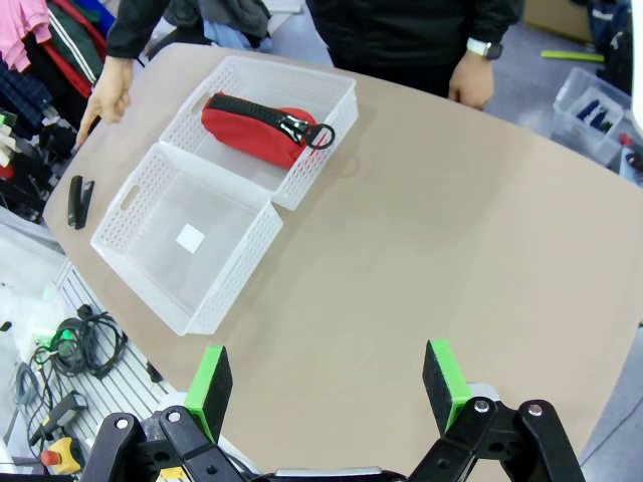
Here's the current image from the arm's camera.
<question>Is the surface at x=50, y=189 in front of the surface at x=33, y=310, as seen from the camera?</question>
<answer>no</answer>
<question>Is the surface at x=542, y=389 in front of the surface at x=71, y=231, as seen from the camera?</question>
<answer>yes</answer>
<question>Is the surface at x=266, y=466 in front of the surface at x=84, y=287, as seen from the camera?</question>
<answer>yes</answer>
<question>Along the viewing direction, how far away is the surface at x=461, y=134? Reply in plain English.</question>
<answer>49.4 cm or so.</answer>
